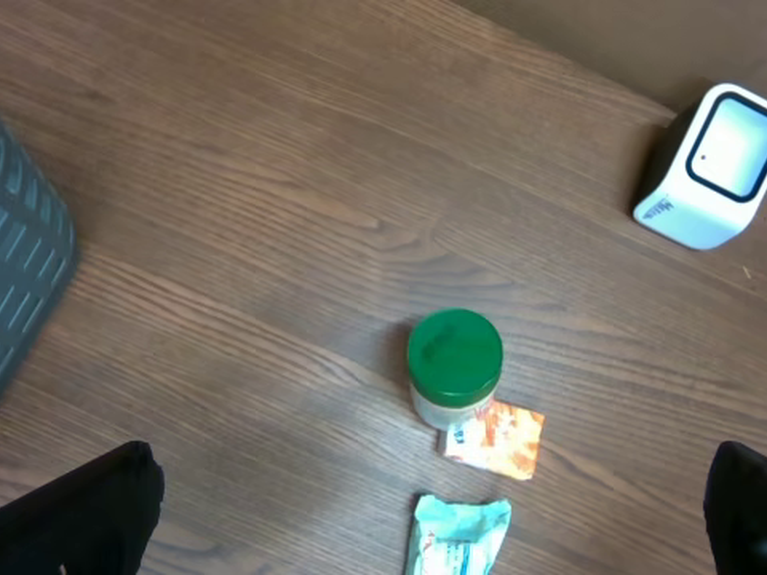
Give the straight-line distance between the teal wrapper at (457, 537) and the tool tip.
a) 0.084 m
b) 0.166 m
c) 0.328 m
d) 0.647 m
c

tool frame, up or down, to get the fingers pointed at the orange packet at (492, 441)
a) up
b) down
b

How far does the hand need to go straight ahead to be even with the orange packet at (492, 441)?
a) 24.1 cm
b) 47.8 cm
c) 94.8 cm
a

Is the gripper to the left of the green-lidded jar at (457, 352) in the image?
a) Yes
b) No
a

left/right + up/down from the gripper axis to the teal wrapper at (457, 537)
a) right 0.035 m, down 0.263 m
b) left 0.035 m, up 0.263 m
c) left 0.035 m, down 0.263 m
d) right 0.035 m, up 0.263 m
a

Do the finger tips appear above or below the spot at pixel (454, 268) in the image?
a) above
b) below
b

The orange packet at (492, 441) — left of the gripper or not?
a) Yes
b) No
b

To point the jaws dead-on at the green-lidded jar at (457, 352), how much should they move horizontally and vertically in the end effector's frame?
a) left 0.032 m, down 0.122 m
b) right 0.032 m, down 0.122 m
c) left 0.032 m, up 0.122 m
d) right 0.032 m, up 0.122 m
b

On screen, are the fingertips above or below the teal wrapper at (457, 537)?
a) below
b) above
b

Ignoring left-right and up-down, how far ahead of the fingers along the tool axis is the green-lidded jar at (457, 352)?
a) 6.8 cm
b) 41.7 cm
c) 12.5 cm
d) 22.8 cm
d

